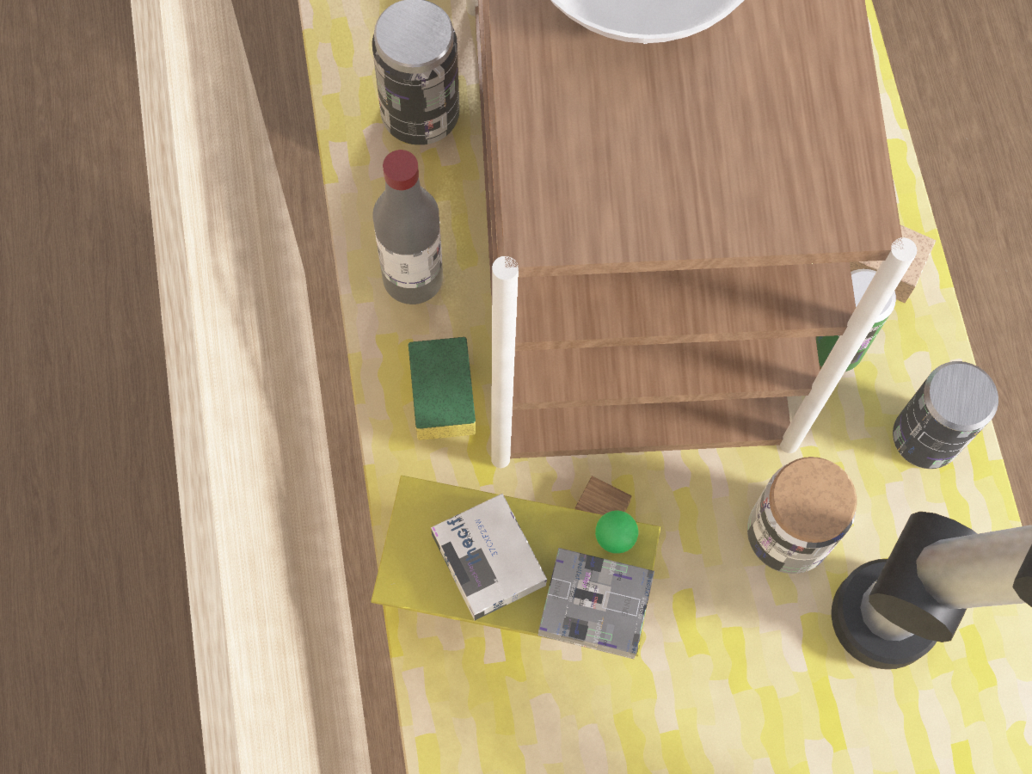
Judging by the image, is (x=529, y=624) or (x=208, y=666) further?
(x=529, y=624)

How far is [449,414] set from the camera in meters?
1.449

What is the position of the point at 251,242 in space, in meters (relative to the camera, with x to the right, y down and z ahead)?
(-0.265, -0.145, 1.565)

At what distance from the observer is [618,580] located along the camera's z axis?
1.320 metres

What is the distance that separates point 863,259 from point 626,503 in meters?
0.423

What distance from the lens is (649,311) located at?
1.209 metres

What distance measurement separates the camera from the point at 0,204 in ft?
8.356

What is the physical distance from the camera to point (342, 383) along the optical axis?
2451mm

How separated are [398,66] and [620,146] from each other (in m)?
0.420

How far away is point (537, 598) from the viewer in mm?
1340

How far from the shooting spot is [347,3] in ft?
5.403

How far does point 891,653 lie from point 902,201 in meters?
0.469

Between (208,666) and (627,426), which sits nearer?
(208,666)

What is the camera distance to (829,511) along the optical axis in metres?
1.339

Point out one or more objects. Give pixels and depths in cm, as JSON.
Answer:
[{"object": "jar", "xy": [801, 514], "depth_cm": 133.8}]

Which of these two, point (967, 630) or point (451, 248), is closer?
point (967, 630)

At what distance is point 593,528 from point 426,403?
20.6 centimetres

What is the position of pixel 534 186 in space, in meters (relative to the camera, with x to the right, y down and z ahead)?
(0.013, -0.140, 1.088)
